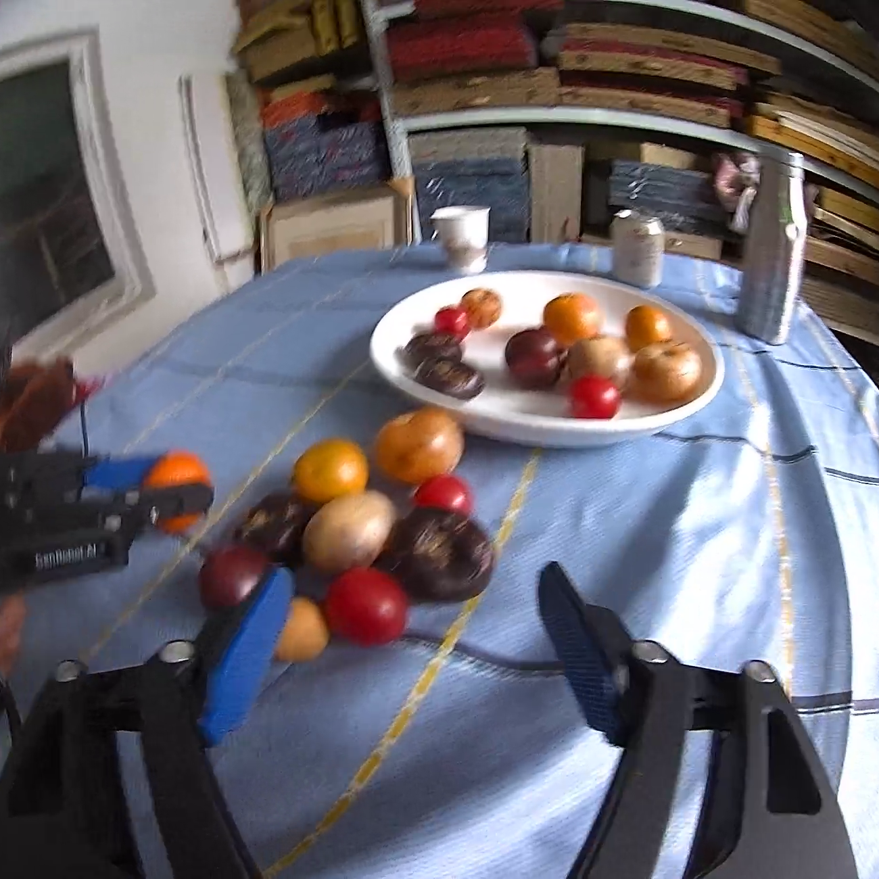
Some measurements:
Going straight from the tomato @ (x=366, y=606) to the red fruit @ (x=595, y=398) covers 0.160 m.
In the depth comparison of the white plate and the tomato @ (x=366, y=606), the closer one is the tomato.
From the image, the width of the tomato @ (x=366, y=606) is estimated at 0.032 m.
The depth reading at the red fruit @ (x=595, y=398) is 0.212 m.
